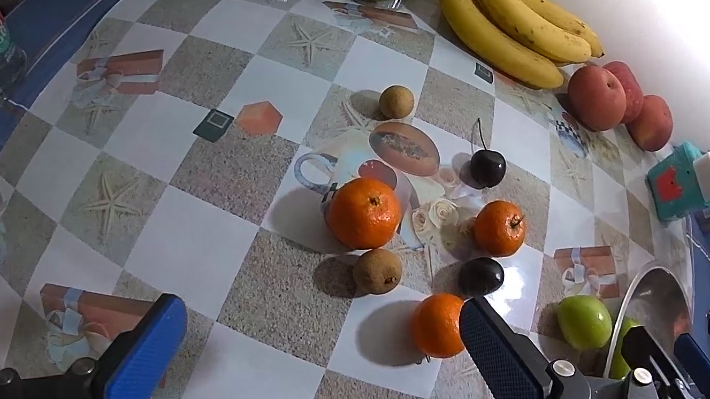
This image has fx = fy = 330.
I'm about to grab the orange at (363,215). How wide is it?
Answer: Approx. 3.9 centimetres.
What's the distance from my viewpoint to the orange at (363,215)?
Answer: Approx. 16.9 centimetres.
